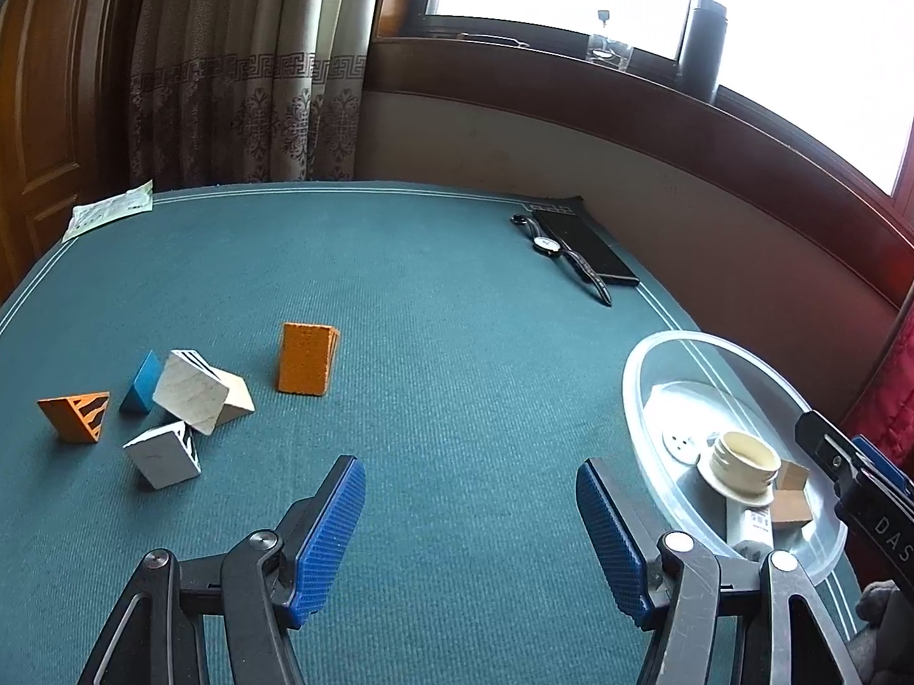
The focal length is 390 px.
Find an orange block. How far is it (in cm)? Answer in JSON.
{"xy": [306, 361], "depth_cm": 21.5}
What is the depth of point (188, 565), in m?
0.063
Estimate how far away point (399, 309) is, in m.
0.293
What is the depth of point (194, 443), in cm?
17.2
